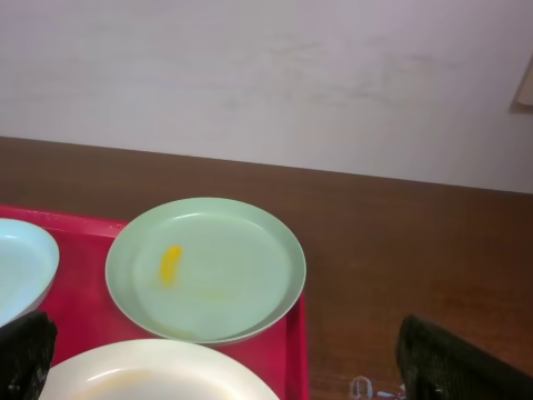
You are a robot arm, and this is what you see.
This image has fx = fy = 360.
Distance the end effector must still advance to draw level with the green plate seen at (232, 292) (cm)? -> about 19.7 centimetres
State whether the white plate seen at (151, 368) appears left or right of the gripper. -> left
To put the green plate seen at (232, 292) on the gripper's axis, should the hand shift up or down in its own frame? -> down
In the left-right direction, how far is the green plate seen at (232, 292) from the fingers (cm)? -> right 0.7 centimetres
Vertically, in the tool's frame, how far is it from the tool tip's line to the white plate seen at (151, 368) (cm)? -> down 14.3 centimetres
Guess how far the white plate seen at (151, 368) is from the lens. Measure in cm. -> about 25.3 centimetres
